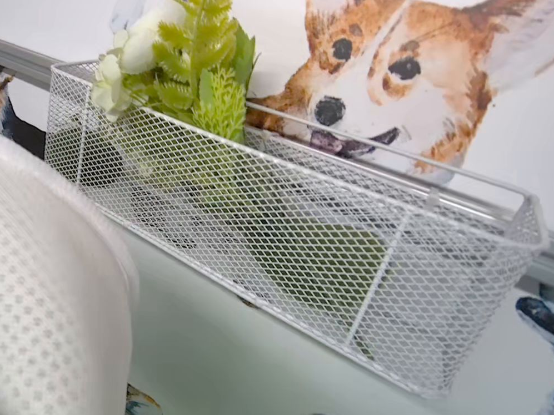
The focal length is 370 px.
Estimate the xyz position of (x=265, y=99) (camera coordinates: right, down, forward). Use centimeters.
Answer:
(-1.6, -10.4, 40.3)

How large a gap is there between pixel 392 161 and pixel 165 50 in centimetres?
23.2

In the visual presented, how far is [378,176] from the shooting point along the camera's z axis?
0.361 meters

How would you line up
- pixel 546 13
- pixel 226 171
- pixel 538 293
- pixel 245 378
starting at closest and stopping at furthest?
pixel 226 171
pixel 546 13
pixel 538 293
pixel 245 378

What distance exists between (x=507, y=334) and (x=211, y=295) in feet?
0.926

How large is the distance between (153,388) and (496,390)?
40.2cm

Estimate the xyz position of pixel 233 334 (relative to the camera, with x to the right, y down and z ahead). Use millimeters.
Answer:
(-57, 150, 473)

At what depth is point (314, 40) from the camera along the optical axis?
385 millimetres

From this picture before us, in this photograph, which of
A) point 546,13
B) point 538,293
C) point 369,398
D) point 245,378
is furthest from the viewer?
point 245,378

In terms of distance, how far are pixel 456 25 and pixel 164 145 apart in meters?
0.250

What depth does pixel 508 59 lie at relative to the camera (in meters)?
0.360

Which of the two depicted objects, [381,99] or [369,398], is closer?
[381,99]

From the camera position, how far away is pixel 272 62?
396mm

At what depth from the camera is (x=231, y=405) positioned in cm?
49.0

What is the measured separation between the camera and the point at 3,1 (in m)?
0.486

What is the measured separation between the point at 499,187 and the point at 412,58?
121 millimetres

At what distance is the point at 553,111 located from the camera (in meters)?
0.358

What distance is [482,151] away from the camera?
374mm

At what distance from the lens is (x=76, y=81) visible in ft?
1.017

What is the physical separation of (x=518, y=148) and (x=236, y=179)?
0.225 meters

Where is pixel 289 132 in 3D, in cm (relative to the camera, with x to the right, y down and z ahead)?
(0.8, -7.1, 40.4)

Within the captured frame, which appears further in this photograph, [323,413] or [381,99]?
[323,413]

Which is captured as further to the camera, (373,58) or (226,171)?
(373,58)
